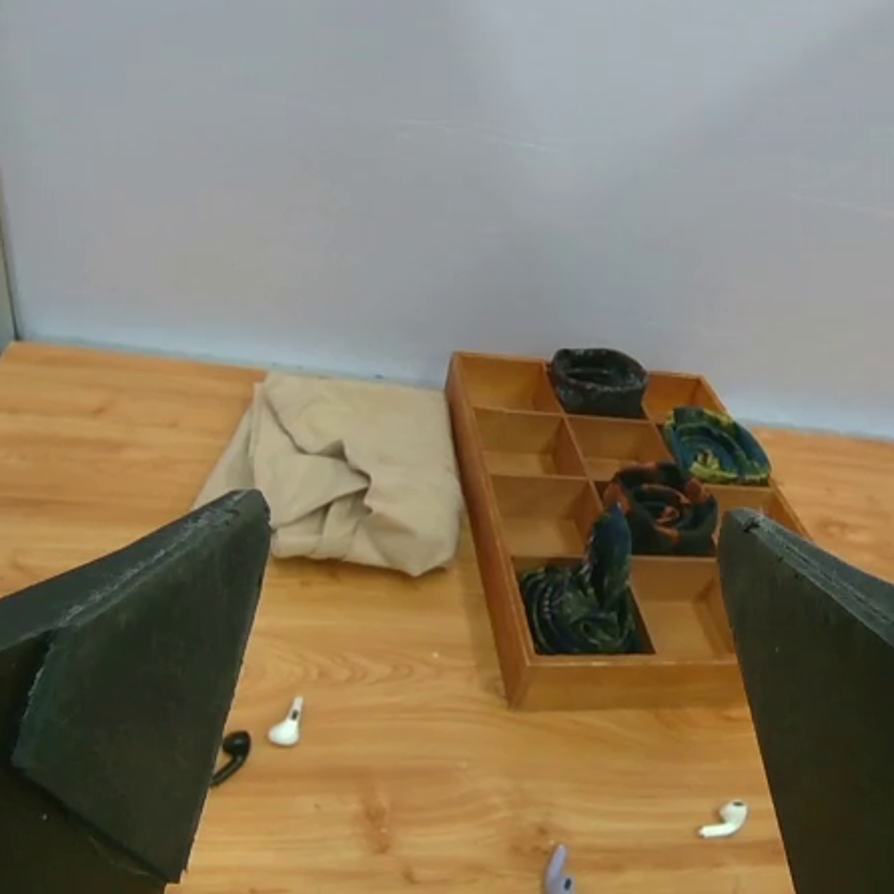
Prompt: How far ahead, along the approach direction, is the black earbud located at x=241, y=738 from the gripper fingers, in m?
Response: ~0.058 metres

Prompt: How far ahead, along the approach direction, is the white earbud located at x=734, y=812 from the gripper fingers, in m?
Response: ~0.038 metres

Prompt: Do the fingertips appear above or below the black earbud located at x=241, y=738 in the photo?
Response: above

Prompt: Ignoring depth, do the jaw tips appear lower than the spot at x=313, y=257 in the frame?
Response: yes

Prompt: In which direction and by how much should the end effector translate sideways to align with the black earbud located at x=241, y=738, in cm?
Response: 13.9 centimetres left

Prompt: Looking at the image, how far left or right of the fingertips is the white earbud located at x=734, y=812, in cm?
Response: 14.2 centimetres right

